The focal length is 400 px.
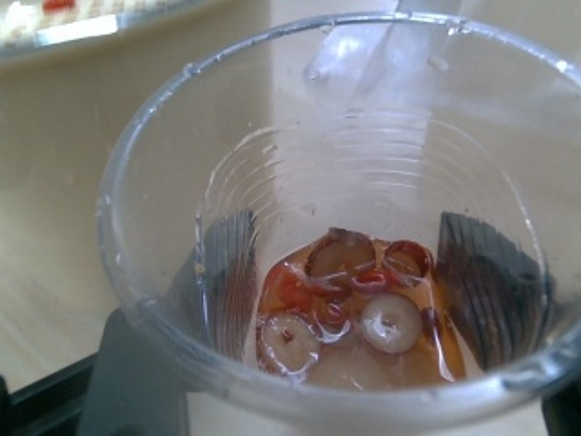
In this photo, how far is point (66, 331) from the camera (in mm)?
203

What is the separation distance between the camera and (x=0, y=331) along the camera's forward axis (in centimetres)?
20.6

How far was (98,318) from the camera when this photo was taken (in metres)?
0.205

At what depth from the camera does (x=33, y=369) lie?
190 millimetres

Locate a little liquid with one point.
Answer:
(347,304)

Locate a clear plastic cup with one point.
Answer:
(384, 164)
